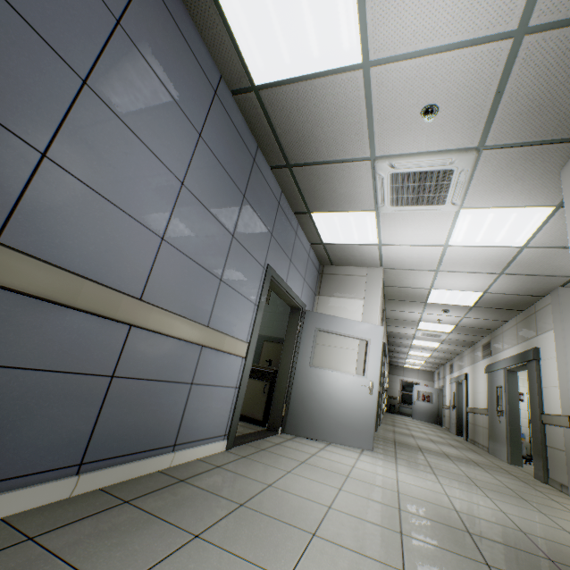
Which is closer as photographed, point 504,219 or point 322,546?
point 322,546

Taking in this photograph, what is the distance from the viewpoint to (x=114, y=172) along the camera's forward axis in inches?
67.5

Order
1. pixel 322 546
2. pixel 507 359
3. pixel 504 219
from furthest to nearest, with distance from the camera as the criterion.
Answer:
pixel 507 359, pixel 504 219, pixel 322 546

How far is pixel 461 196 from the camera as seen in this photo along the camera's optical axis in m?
3.38

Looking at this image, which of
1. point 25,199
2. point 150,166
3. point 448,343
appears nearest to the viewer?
point 25,199

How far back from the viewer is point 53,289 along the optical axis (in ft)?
4.59

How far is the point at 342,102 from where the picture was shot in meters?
2.61

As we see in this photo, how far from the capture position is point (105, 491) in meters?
1.71

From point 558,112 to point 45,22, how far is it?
350 cm

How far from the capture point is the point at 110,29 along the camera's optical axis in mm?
1629

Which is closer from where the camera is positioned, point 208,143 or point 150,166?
point 150,166

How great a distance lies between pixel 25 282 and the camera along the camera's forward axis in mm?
1294

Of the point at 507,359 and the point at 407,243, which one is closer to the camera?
the point at 407,243

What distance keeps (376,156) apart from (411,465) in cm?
432

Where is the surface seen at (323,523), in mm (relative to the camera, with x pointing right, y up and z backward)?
(254, -1564, -1873)

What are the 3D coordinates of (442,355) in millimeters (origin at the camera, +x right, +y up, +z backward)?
(7424, -3296, -13473)

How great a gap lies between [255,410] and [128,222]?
4.02 metres

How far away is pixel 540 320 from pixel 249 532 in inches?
264

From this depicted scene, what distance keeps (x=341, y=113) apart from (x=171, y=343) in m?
2.58

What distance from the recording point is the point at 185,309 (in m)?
2.37

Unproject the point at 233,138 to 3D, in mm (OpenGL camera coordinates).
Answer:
(-511, 1452, -2837)

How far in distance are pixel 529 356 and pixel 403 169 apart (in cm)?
520

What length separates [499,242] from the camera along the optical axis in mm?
4169
